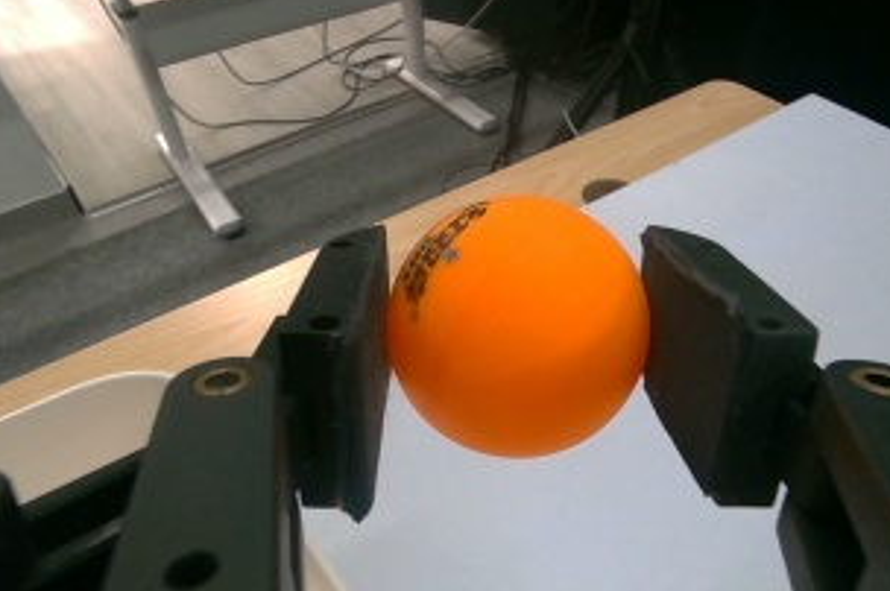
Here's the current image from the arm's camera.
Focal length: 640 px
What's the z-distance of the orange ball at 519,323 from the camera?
Depth: 0.099 m.
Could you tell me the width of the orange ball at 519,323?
Maybe 0.044 m.
